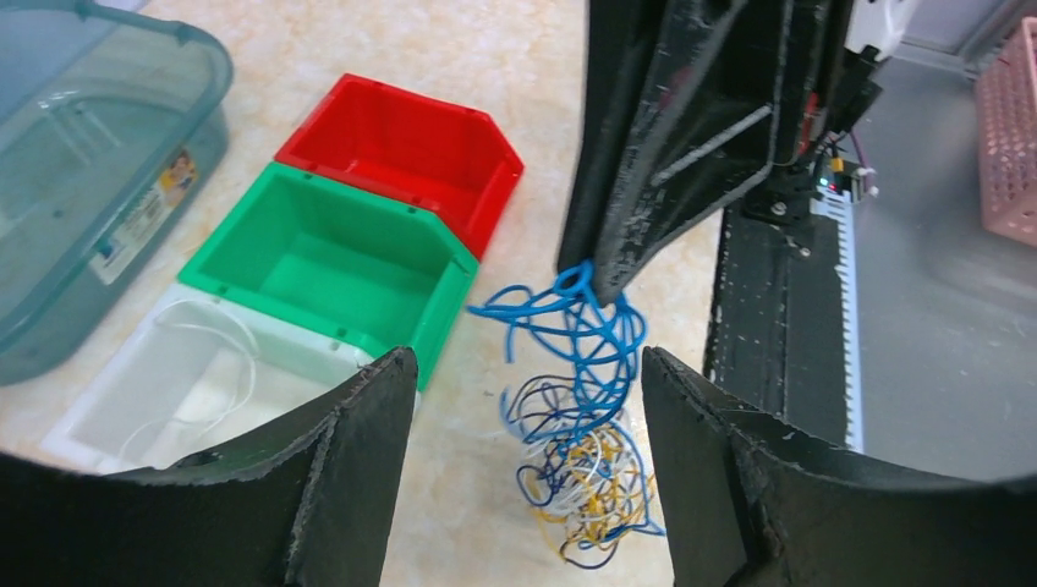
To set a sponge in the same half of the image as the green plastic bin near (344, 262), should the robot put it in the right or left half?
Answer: left
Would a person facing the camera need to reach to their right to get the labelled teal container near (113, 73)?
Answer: yes
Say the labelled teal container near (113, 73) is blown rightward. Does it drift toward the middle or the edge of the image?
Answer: the middle
